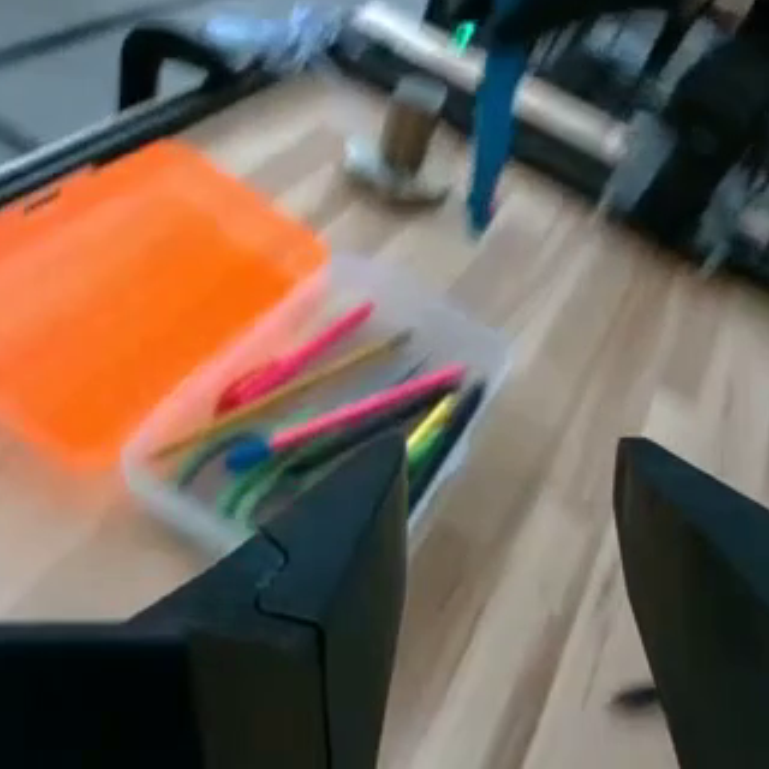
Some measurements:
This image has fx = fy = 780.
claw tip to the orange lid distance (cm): 40.3
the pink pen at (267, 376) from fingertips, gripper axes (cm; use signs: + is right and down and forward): [-11.5, 11.1, 30.7]
